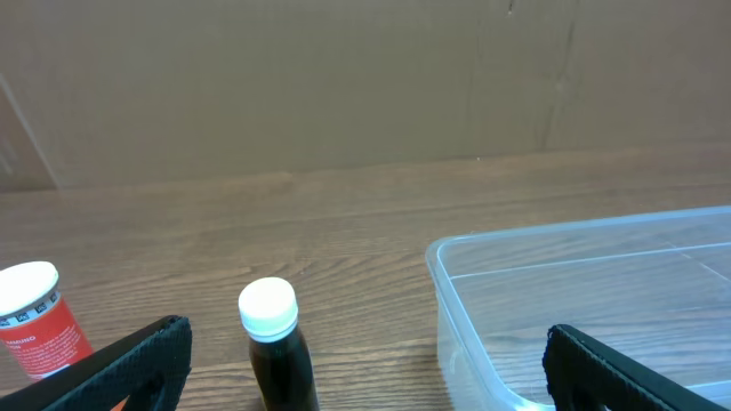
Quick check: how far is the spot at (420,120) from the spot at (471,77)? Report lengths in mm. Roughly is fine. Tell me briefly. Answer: It comes to 98 millimetres.
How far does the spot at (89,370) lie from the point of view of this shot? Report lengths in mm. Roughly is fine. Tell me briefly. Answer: Roughly 64 millimetres.
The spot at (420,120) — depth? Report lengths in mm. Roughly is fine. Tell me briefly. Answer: Estimated at 589 millimetres.
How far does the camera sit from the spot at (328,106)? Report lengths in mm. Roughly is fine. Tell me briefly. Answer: 561 millimetres or so.
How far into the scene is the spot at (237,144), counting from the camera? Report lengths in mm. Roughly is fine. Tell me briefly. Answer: Approximately 574 millimetres.
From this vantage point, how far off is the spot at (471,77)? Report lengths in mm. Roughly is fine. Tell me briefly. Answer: I'd say 563 millimetres.
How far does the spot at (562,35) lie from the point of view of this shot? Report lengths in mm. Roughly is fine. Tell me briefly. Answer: Around 547 millimetres.
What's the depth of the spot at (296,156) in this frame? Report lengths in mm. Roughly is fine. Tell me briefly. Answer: About 596 millimetres.
